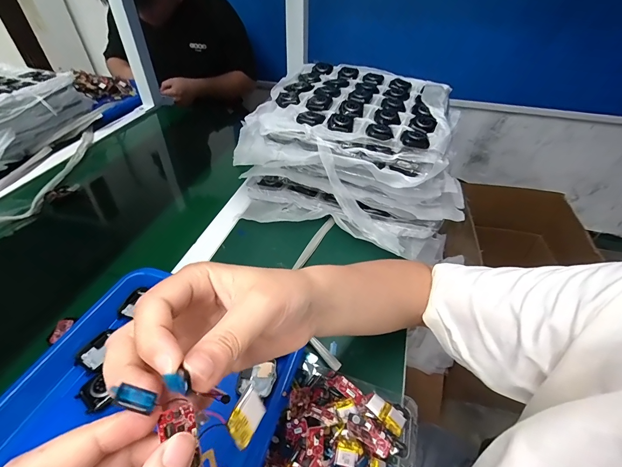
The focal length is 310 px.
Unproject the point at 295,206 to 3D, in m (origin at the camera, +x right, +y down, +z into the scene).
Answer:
(-0.027, -0.046, 0.536)

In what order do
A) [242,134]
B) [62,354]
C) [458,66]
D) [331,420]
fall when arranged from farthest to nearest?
[458,66], [242,134], [62,354], [331,420]

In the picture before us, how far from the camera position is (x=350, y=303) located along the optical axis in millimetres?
258

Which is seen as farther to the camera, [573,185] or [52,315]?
[573,185]

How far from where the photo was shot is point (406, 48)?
839 millimetres

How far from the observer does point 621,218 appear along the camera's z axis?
1.18 meters

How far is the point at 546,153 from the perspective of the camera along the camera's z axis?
1046 mm

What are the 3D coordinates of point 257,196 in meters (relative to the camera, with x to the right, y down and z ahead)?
(-0.094, -0.065, 0.557)

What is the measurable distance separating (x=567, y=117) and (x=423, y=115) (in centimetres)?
68.3

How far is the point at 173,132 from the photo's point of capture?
3.460ft

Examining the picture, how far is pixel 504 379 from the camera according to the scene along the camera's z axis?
26.2 cm

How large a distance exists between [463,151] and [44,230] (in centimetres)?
135.2

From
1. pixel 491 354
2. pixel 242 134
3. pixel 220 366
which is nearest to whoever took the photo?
pixel 220 366

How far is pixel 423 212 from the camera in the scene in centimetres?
46.4

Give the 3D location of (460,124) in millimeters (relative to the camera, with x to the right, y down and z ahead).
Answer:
(477, -349, 1005)

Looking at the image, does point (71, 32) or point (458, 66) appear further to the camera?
point (71, 32)

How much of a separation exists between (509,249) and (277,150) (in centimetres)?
97.5

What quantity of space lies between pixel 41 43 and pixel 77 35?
0.516 ft

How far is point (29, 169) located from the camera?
24.58 inches

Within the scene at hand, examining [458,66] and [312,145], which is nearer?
[312,145]

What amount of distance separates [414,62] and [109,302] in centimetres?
95.3

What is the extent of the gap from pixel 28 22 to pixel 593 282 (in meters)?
1.81

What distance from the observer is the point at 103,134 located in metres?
0.75
